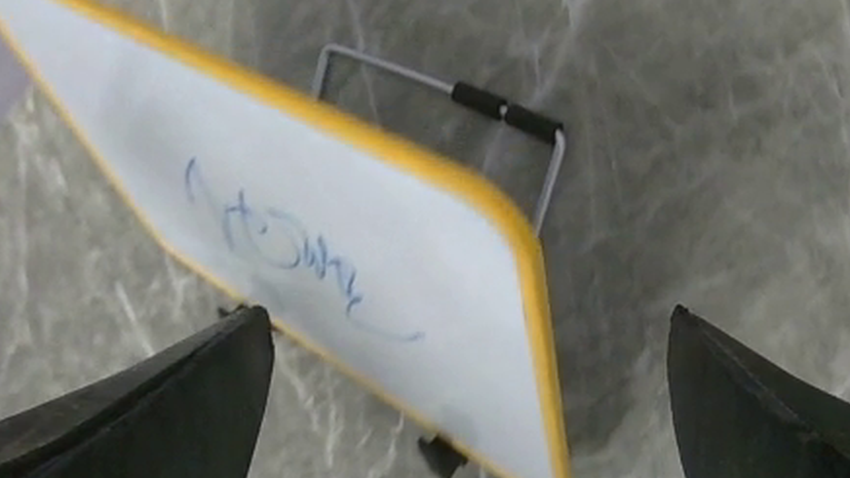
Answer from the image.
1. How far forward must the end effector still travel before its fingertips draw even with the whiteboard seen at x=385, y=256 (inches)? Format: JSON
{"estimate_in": 2.8}
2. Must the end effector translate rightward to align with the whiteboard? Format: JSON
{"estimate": false}
